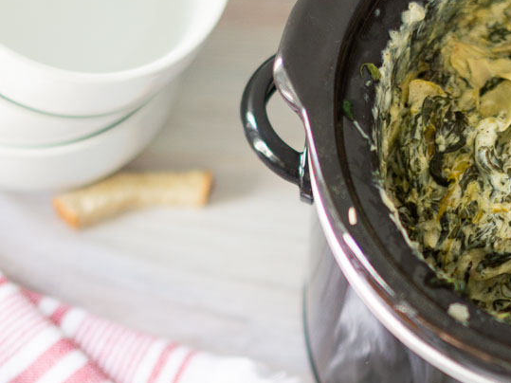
**How far is the crock pot handle @ x=266, y=133 from me, looking through this camera?**
67.0 centimetres

